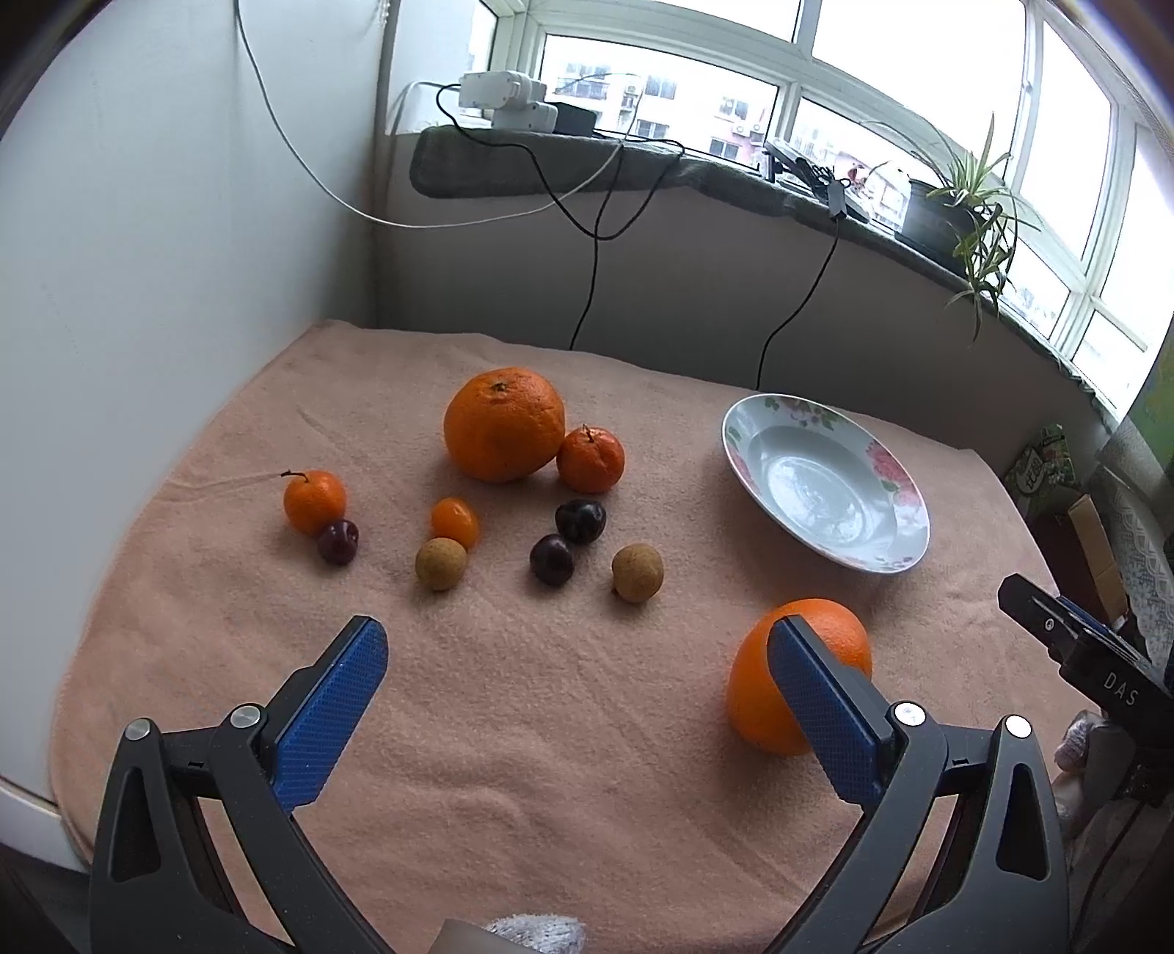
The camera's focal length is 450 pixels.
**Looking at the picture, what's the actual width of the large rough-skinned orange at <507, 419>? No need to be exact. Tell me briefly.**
The large rough-skinned orange at <507, 419> is roughly 7 centimeters across.

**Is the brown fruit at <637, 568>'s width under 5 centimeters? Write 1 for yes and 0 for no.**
1

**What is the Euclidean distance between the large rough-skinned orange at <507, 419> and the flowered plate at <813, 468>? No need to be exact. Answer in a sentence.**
A straight line from the large rough-skinned orange at <507, 419> to the flowered plate at <813, 468> would be 24 centimeters long.

